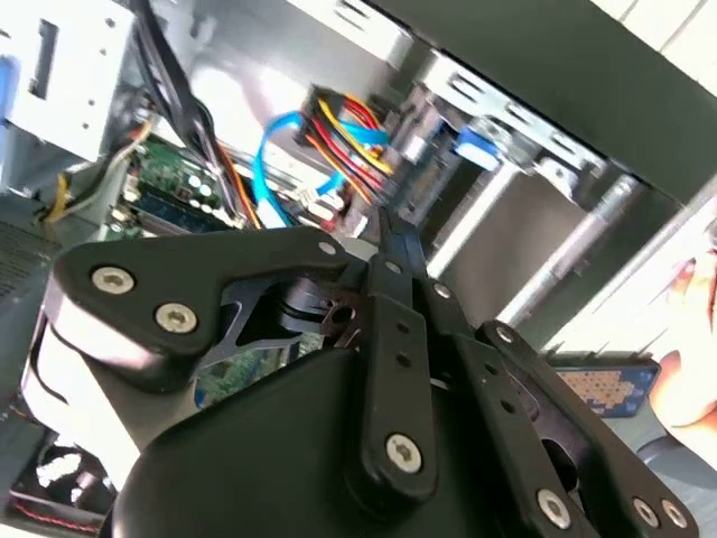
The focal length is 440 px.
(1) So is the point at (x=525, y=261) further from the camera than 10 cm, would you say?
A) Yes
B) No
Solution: A)
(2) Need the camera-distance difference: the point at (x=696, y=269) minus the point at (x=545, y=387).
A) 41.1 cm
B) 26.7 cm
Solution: B)
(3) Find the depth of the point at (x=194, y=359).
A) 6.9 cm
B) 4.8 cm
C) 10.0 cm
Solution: A)
